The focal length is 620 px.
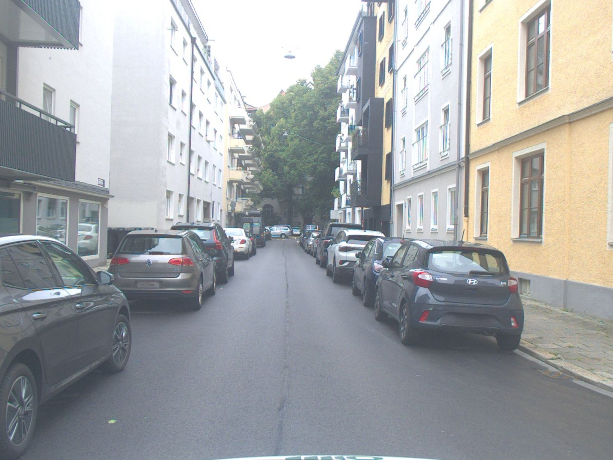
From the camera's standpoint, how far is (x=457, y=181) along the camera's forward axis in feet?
68.1

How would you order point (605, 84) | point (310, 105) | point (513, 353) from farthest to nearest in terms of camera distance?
1. point (310, 105)
2. point (605, 84)
3. point (513, 353)

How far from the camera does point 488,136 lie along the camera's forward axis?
1813 cm

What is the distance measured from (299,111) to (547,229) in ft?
180

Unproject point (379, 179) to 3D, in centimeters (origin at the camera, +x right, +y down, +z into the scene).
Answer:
(429, -282, 3669)

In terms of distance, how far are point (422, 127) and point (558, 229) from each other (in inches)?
552

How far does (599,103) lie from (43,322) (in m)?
10.9

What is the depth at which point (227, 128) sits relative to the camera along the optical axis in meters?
56.2

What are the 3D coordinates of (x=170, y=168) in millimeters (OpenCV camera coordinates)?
(-7107, -3039, 32279)

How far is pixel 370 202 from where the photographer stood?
1443 inches

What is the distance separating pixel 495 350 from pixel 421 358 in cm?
131

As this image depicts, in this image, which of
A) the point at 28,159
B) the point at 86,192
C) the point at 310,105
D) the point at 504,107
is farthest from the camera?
the point at 310,105

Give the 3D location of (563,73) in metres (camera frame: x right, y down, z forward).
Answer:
(5.57, -3.23, 13.41)

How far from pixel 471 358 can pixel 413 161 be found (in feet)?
66.6

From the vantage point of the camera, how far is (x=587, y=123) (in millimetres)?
12242

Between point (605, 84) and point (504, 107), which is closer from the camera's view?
point (605, 84)

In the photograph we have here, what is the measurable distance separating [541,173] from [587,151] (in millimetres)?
2316

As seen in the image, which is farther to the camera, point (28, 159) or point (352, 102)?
point (352, 102)

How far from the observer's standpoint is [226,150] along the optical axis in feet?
184

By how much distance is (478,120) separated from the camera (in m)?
19.1

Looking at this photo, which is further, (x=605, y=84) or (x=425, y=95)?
(x=425, y=95)

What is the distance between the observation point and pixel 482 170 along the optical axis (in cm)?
1901

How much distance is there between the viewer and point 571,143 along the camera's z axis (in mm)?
12862
